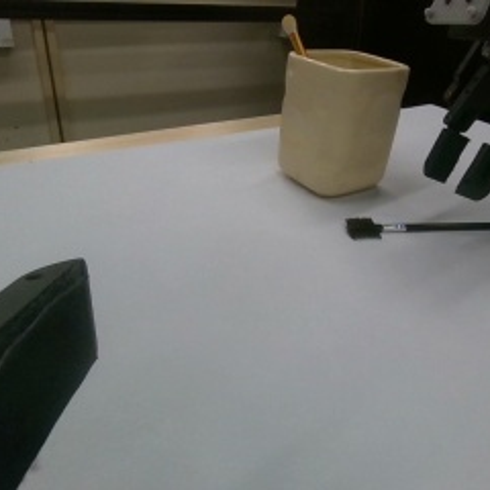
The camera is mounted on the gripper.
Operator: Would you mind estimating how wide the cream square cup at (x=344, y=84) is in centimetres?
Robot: 9.9
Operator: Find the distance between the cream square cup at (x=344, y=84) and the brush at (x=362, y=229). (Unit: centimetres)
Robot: 11.2
